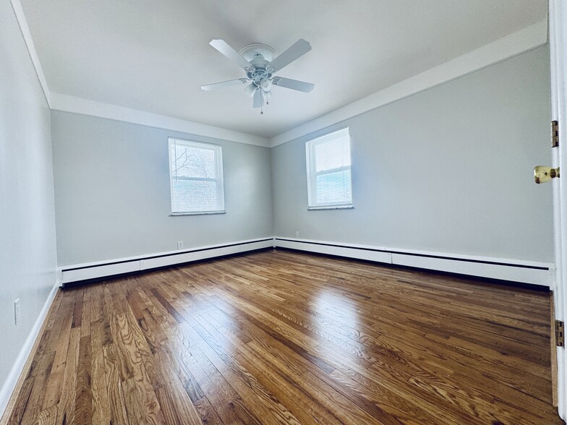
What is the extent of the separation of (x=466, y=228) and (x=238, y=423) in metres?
2.90

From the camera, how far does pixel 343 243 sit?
12.5ft

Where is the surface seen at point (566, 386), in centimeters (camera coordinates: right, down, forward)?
(94, 58, 72)

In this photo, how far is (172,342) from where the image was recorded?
1.50m

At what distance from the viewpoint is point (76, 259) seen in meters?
2.92

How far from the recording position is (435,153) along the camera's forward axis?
2.72 metres

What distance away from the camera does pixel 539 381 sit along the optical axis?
1043mm

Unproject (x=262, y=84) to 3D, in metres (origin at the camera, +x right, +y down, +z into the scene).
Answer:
(-0.24, -1.46, 2.47)

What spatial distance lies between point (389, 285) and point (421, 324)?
84 cm

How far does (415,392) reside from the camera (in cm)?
102

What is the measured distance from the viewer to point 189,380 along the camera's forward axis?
1.15m

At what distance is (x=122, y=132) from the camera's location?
10.8ft

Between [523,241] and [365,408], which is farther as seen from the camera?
[523,241]

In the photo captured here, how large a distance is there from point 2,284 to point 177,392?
1050mm

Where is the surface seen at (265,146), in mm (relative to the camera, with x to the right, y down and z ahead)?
(-421, -1573, 5148)

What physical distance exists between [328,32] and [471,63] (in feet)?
5.61

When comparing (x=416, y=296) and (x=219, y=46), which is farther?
(x=416, y=296)

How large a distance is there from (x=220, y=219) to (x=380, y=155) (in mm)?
3109

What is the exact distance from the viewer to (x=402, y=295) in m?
2.12

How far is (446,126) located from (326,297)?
248 centimetres

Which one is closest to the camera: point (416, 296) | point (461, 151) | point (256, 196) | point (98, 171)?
point (416, 296)

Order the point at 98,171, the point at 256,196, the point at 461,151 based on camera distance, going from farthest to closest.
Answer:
the point at 256,196
the point at 98,171
the point at 461,151

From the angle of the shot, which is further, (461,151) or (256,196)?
(256,196)
